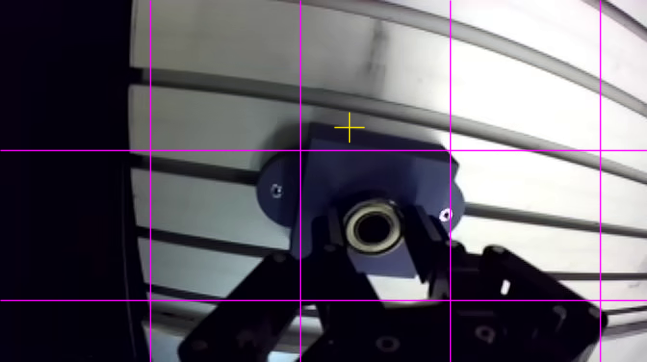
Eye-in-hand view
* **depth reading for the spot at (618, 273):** 10.3 inches.
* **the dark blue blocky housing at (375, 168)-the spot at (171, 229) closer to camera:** The dark blue blocky housing at (375, 168).
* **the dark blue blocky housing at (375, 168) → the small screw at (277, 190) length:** 2.1 inches.
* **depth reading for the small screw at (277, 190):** 7.8 inches.
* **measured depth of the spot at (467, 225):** 8.6 inches.
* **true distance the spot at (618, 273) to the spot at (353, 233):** 11.8 inches.
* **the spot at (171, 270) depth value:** 9.2 inches.
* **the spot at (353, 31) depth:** 6.6 inches.
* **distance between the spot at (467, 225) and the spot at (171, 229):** 7.3 inches.
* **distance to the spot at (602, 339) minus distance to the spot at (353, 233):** 4.3 inches.
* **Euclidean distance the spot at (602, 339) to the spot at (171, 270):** 17.3 inches.
